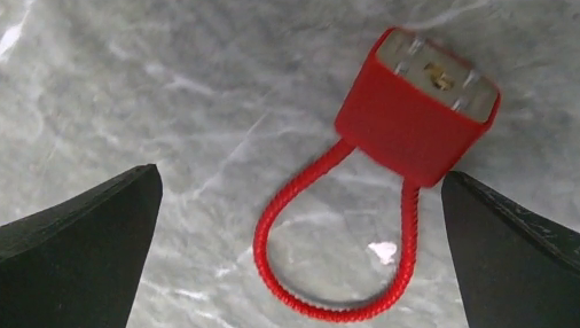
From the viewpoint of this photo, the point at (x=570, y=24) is 111 mm away.
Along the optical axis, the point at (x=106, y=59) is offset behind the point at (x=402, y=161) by 46 mm.
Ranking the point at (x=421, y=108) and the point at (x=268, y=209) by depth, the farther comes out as the point at (x=268, y=209).
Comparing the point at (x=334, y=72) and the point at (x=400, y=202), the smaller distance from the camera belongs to the point at (x=334, y=72).
